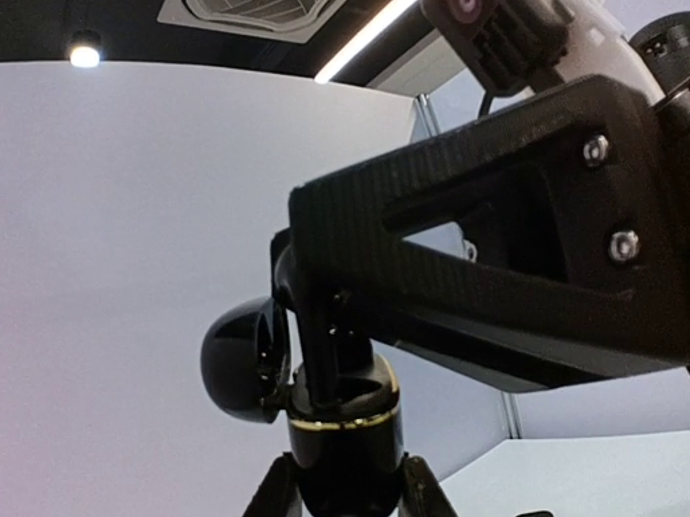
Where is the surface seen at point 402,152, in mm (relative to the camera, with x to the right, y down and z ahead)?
(10, -19, 81)

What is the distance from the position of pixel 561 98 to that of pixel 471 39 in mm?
65

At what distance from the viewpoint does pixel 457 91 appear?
1.115m

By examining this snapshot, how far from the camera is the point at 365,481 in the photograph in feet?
0.256

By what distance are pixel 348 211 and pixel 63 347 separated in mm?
665

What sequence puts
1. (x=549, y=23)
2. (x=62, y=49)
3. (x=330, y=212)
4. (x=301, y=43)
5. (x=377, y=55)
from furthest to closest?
(x=377, y=55) → (x=301, y=43) → (x=62, y=49) → (x=549, y=23) → (x=330, y=212)

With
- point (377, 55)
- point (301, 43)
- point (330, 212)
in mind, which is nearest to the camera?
point (330, 212)

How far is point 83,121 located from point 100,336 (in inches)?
14.16

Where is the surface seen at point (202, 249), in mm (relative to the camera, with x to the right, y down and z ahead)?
(-241, -15, 748)

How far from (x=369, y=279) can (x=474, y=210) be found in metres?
0.057

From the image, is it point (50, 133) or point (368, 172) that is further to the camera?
point (50, 133)

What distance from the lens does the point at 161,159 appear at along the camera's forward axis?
73.9cm

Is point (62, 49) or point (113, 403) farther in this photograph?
point (62, 49)

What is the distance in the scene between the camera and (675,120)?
8.4 cm

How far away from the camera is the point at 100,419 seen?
583 millimetres

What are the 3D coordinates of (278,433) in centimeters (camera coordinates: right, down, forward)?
(-11.3, 29.8, 74.1)

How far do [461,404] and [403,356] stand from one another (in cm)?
20.6

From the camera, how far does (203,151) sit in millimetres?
790

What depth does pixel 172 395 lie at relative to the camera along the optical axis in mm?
657

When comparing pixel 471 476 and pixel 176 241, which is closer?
pixel 176 241

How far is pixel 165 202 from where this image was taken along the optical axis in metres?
0.728

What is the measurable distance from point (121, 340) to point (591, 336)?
689 millimetres

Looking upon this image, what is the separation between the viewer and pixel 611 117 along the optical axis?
0.263 ft
